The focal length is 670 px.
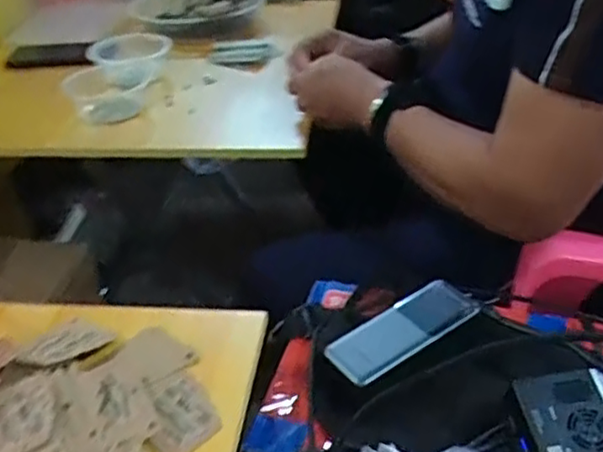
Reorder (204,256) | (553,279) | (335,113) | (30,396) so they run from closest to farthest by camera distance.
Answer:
(30,396), (553,279), (335,113), (204,256)

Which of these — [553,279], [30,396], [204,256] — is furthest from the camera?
[204,256]

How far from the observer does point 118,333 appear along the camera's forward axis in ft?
1.801

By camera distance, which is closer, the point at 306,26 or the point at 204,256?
the point at 306,26

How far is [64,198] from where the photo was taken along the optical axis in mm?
1710

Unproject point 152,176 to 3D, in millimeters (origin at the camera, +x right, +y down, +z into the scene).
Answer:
(-320, -108, 1451)

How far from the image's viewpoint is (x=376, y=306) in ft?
2.050

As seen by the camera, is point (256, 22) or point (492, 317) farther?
point (256, 22)

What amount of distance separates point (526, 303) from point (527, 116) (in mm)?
172

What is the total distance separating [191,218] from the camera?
151.2 cm

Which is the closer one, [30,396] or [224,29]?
[30,396]

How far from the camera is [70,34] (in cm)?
137.5

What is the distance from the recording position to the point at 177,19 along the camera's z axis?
1165mm

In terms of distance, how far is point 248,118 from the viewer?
3.351 feet

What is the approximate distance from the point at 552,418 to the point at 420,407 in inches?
4.01

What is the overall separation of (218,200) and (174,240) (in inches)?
6.57

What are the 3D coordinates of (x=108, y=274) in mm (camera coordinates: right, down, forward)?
(-456, 114, 1596)

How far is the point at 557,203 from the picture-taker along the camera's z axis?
0.634m

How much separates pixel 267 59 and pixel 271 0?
0.886 ft

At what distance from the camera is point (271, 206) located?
142.4 centimetres

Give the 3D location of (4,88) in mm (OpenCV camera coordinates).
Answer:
(-465, -216, 1066)

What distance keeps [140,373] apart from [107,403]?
4.2 cm

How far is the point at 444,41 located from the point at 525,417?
486 millimetres
